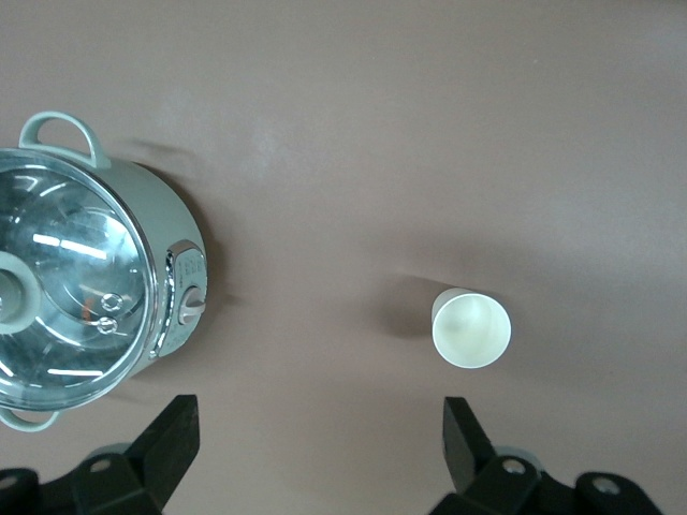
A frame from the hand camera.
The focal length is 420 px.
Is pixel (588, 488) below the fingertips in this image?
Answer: yes
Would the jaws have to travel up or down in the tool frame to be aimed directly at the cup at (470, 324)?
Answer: down
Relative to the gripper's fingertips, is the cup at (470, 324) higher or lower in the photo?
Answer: higher
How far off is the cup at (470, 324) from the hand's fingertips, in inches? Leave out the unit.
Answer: 13.8
